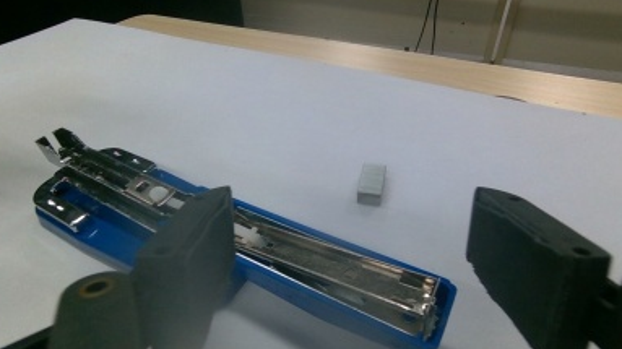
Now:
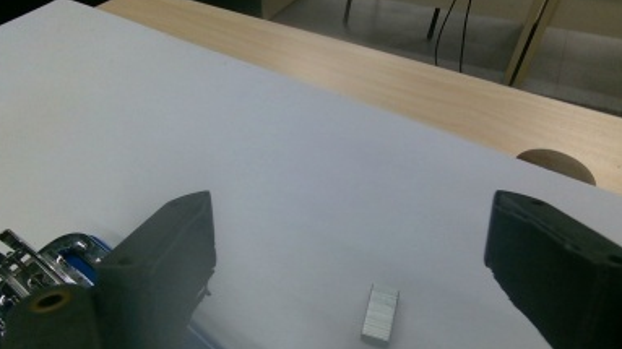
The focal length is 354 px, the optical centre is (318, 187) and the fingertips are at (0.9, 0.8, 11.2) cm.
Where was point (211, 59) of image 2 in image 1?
[214, 48]
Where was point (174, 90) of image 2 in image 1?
[183, 68]
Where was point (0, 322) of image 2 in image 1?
[53, 204]
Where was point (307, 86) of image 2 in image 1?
[300, 60]
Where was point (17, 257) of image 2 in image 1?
[69, 152]
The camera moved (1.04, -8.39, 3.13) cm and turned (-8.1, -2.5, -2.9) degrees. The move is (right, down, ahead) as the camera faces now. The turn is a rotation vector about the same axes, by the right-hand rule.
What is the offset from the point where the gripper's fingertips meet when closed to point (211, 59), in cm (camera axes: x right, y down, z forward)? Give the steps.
Same point in image 1: (214, 48)
Lens distortion: small
Corrected for the turn = (214, 48) rotated by (8.1, 2.5, 2.9) degrees = (233, -17)
Disparity in y = -17 - 59 = -76 px
Pixels from centre = -17 - 187 = -204 px
Depth = (focal length * move down - pixels from centre * move ahead) / disparity = (354 * (-8.39) - (-204) * 3.13) / (-76) = (-2970.06 - (-638.52)) / (-76) = -2331.54 / (-76) = 30.7 cm
Right of the camera = (x - centre x) * depth / focal length = (211 - 318) * 30.7 / 354 = -9.3 cm
Down from the camera = (y - centre y) * depth / focal length = (59 - 187) * 30.7 / 354 = -11.1 cm
From the fingertips = (right, down, depth) - fingertips = (-9.3, -11.1, 30.7) - (0.9, 0.8, 11.2) = (-10.2, -11.9, 19.5) cm
Between the fingers? no
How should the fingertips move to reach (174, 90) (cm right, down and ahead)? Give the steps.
Same point in image 1: (183, 68)
Lens distortion: small
Corrected for the turn = (183, 68) rotated by (8.1, 2.5, 2.9) degrees = (200, 5)
Disparity in y = 5 - 90 = -85 px
Pixels from centre = 5 - 187 = -182 px
Depth = (focal length * move down - pixels from centre * move ahead) / disparity = (354 * (-8.39) - (-182) * 3.13) / (-85) = (-2970.06 - (-569.66)) / (-85) = -2400.4 / (-85) = 28.2 cm
Right of the camera = (x - centre x) * depth / focal length = (174 - 318) * 28.2 / 354 = -11.5 cm
Down from the camera = (y - centre y) * depth / focal length = (90 - 187) * 28.2 / 354 = -7.7 cm
From the fingertips = (right, down, depth) - fingertips = (-11.5, -7.7, 28.2) - (0.9, 0.8, 11.2) = (-12.4, -8.5, 17.0) cm
Between the fingers? no
